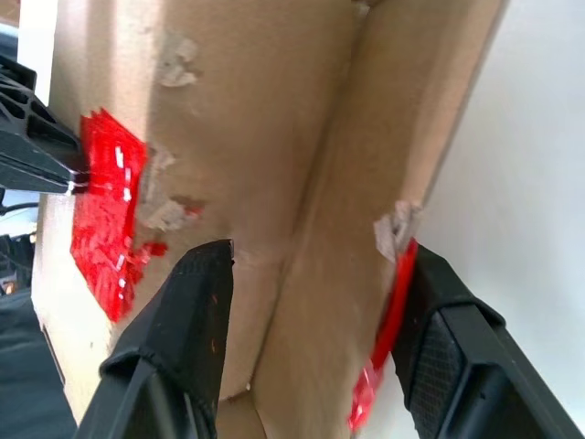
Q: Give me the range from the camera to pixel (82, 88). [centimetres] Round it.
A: Approximately 11 cm.
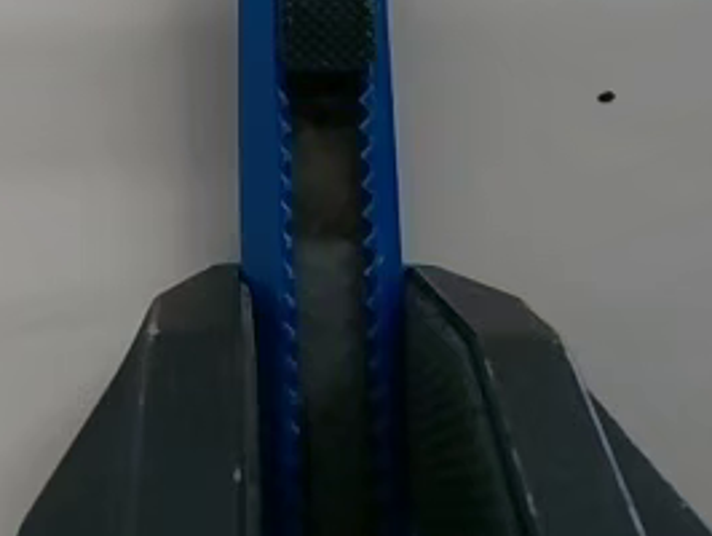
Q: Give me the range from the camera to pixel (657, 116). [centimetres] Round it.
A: Approximately 12 cm.
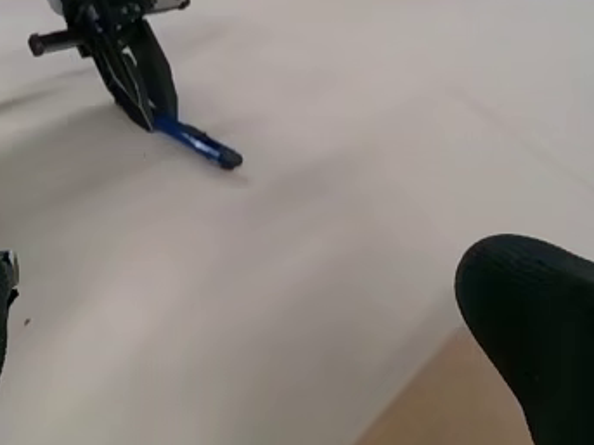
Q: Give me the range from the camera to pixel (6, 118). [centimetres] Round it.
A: Approximately 45 cm.
